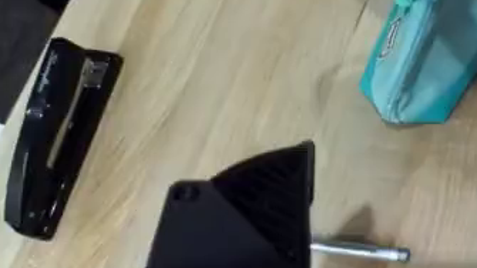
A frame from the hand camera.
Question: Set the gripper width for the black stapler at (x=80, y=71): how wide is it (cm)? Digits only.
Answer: 5.8

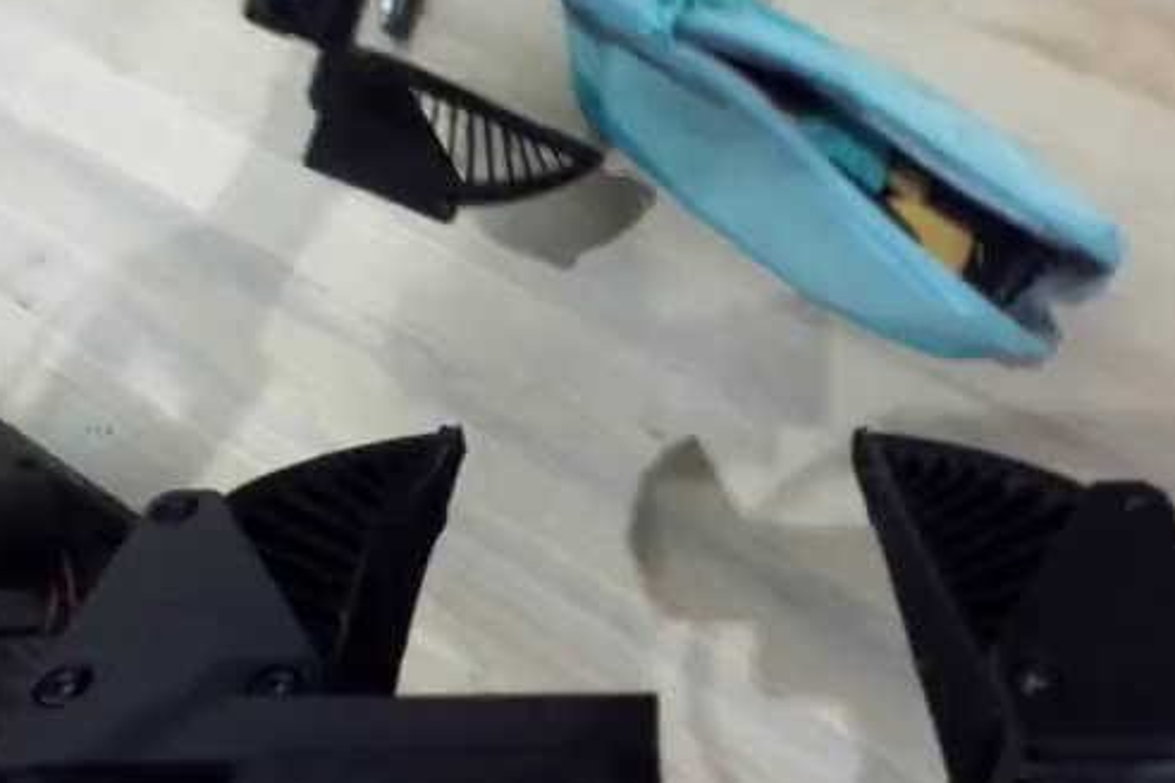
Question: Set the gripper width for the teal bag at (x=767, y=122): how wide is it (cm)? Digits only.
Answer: 8.6

